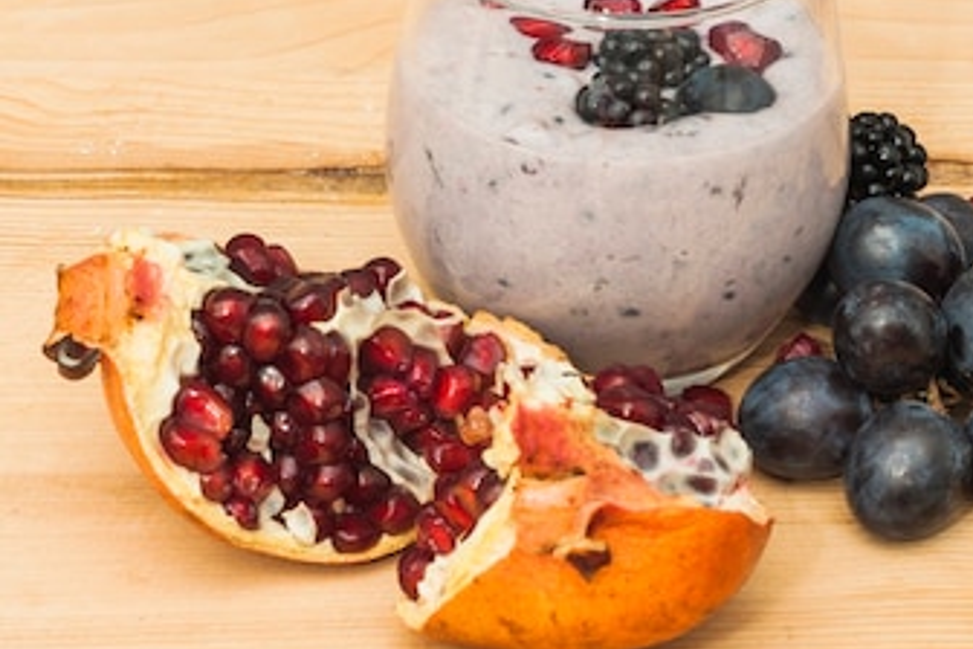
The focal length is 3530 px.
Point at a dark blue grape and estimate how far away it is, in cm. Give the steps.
Location: (896, 244)
Edges: (832, 241), (959, 250)
Span in the image = sqrt((959 - 832)**2 + (250 - 241)**2) = 127 px
Physical span ~ 2.5 cm
Depth = focal length * physical span / span in the image = 3530 * 2.5 / 127 = 69.5 cm
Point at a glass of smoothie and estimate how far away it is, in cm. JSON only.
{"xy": [621, 94], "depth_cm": 65.1}
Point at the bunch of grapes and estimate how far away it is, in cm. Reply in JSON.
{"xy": [945, 352], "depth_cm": 67.4}
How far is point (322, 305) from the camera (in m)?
0.64
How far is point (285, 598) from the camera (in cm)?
63.9
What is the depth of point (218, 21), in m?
0.82
